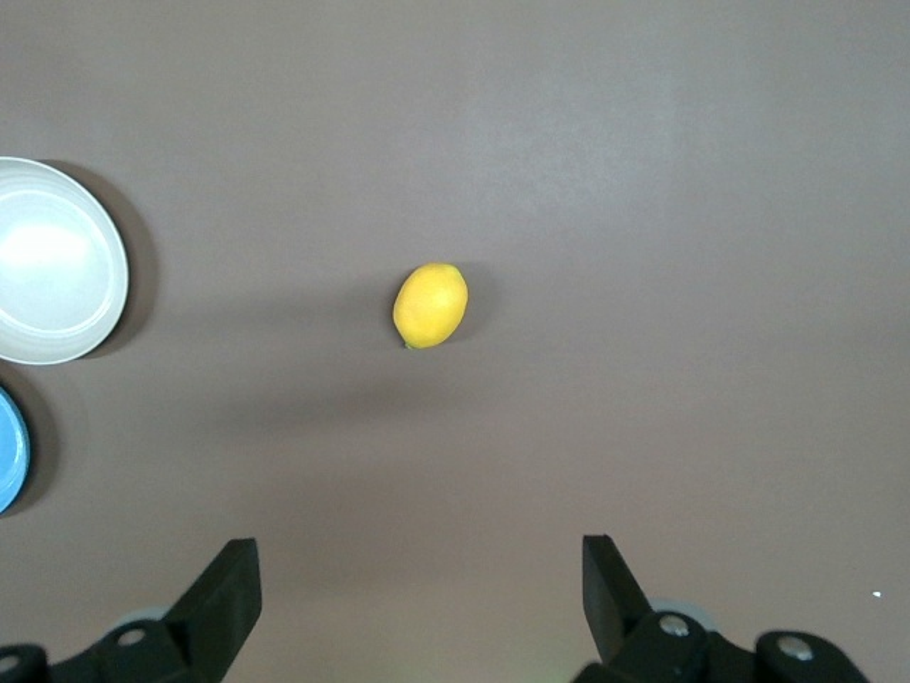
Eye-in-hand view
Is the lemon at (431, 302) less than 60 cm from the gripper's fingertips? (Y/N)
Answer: Y
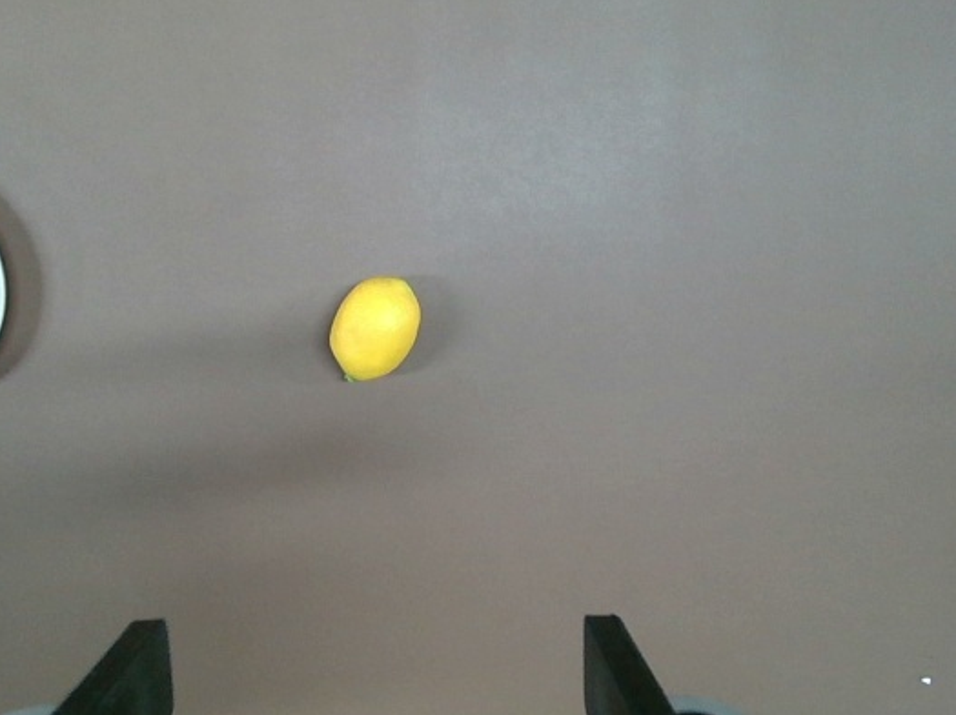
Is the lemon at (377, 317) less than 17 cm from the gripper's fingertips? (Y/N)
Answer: N
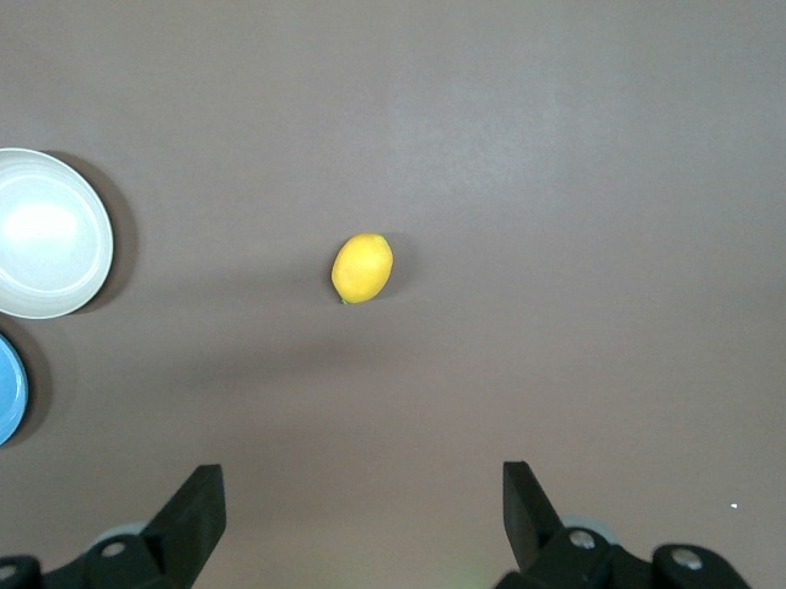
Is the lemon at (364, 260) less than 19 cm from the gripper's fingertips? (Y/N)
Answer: N
